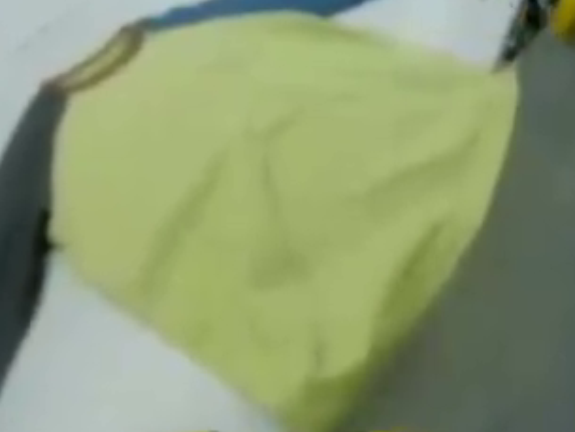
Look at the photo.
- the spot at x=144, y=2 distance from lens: 0.483 m.
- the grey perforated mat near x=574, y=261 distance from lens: 0.232 m.
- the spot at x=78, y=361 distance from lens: 0.209 m.
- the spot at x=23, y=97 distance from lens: 0.378 m.
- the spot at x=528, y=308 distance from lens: 0.217 m.
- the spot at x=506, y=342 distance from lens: 0.206 m.
